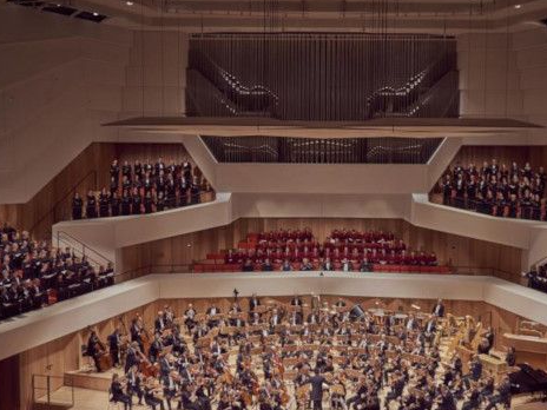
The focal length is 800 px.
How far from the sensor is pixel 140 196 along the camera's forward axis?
17.7 metres

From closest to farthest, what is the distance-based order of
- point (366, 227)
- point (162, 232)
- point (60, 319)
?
point (60, 319)
point (162, 232)
point (366, 227)

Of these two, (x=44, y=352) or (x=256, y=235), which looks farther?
(x=256, y=235)

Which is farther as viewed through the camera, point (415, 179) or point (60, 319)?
point (415, 179)

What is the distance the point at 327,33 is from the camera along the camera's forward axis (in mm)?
19226

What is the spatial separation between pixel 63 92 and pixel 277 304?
6.37 meters

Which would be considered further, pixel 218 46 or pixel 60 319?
pixel 218 46

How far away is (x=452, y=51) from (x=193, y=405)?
1101cm

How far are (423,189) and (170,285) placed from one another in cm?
647

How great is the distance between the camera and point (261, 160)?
19590 millimetres

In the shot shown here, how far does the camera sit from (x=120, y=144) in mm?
19157

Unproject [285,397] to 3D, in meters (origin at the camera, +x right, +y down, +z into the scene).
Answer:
(0.20, 3.10, 12.91)

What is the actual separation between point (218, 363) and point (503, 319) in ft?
22.8

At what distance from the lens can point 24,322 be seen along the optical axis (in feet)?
43.1

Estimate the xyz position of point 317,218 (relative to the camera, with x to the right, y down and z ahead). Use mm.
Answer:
(1140, 349, 20560)

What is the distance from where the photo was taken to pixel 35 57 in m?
15.9

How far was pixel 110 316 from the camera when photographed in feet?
52.1

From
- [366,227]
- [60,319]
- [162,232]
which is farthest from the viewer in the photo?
[366,227]

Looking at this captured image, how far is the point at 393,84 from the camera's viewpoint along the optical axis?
19.2 meters

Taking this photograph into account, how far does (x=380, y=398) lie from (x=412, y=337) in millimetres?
2156

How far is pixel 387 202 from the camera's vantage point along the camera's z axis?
19.9 metres

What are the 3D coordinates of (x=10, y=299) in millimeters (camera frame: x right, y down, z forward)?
(-4254, 1538, 13247)

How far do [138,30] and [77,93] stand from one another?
2.54m
